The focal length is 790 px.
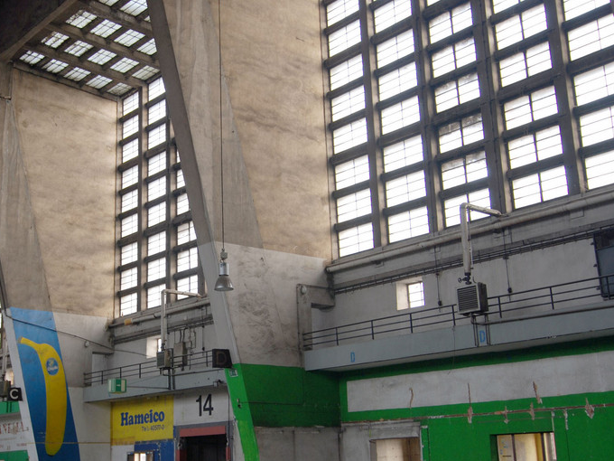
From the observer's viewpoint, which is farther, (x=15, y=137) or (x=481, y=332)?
(x=15, y=137)

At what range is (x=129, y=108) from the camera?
120 feet

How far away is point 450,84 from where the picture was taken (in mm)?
24688

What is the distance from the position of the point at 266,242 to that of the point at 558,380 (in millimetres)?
9134

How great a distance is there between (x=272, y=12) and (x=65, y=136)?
12.2 meters

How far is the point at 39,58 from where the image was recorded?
108 ft

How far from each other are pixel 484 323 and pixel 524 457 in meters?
4.32

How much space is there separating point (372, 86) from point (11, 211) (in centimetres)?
1505

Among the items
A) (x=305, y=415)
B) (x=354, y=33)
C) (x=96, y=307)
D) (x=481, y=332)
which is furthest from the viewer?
(x=96, y=307)

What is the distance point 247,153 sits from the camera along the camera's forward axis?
24198 mm

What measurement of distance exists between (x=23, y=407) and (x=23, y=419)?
0.58 meters

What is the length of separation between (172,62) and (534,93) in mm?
10418

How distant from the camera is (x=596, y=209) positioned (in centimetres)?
2006

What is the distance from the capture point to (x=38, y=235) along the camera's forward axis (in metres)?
31.2

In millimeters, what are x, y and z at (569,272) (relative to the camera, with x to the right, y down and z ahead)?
(6600, 1059, 20318)

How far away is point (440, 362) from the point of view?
2237 cm

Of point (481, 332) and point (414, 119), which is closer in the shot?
point (481, 332)

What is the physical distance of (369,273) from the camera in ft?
81.4

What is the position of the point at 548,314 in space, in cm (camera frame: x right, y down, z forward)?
(562, 195, 1877)

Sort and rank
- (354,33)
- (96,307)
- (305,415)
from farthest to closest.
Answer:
(96,307) → (354,33) → (305,415)

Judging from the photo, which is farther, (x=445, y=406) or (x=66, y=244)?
(x=66, y=244)

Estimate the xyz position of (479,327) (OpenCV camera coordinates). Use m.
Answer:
(4.24, 2.40, 19.76)

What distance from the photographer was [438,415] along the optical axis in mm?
22134
